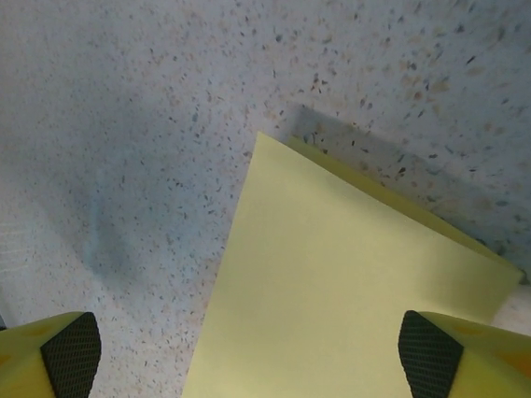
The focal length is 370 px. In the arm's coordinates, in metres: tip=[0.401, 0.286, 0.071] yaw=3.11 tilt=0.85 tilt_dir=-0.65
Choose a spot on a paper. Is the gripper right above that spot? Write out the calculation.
Paper: at (324, 267)
Where the gripper would land: (351, 287)
Offset right in the picture ≈ -0.010 m
Offset up in the picture ≈ 0.006 m
Picture right, in the arm's axes = (cos(yaw), sin(yaw)) = (cos(3.11), sin(3.11)) = (-1.000, 0.032)
Picture up, in the arm's axes = (-sin(yaw), cos(yaw)) = (-0.032, -1.000)
Move = offset right * picture right + offset up * picture up = -0.010 * (-1.000, 0.032) + 0.006 * (-0.032, -1.000) = (0.010, -0.006) m
Goal = tip + move = (0.401, 0.286) + (0.010, -0.006) = (0.411, 0.280) m
Distance to move = sqrt(0.010^2 + (-0.006)^2) = 0.012 m
Lined up (within 0.02 m)? 0.012 < 0.02, so yes
